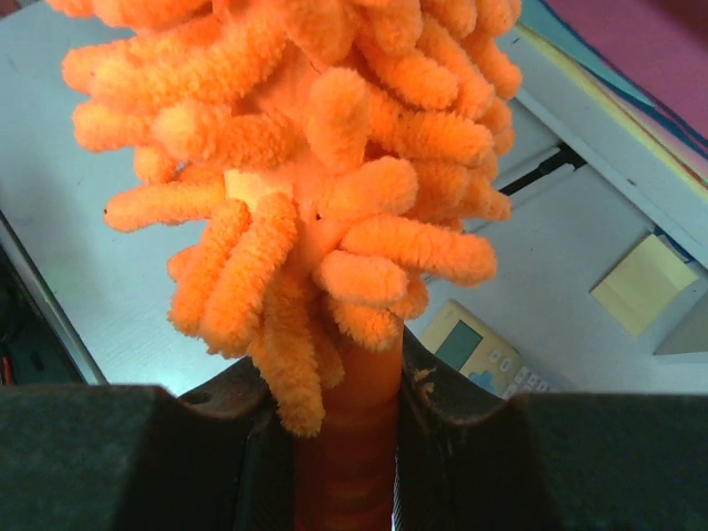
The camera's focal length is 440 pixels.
- nearest to cam (the surface at (526, 148)|the surface at (99, 337)): The surface at (99, 337).
- nearest to cam (the surface at (330, 383)|the surface at (27, 143)): The surface at (330, 383).
- the surface at (145, 374) camera range: 34 cm.
- the surface at (586, 319) distance from viewpoint: 36 cm.
- estimated depth of the surface at (224, 361): 34 cm.
